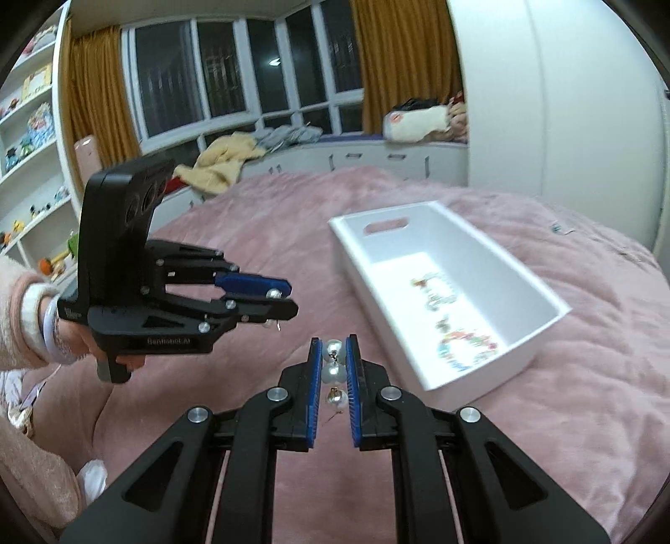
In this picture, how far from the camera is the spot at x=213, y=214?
Estimated at 0.86 m.

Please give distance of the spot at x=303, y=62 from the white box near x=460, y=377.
About 3.19 m.

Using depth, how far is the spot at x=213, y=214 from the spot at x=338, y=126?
Just about 2.07 m.

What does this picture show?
A gripper's two black jaws with blue tips hold a piece of jewelry with pearl-like beads above a bed, while a person's hand holds another black gripper nearby.

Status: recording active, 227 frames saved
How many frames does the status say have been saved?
227 frames

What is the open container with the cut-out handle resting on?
A bed with a pink cover

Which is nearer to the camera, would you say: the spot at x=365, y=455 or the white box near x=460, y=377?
That would be the white box near x=460, y=377.

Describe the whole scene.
The view is of a bedroom with a fuzzy pink bed cover, where a white bin holds some beaded jewelry. Two black grippers with blue tips are in view, one at the bottom of the picture and one held by a person on the left. Behind the bed are dark windows, mustard-coloured curtains, low white cabinets with things on top, and a shelf of small figures and toys.

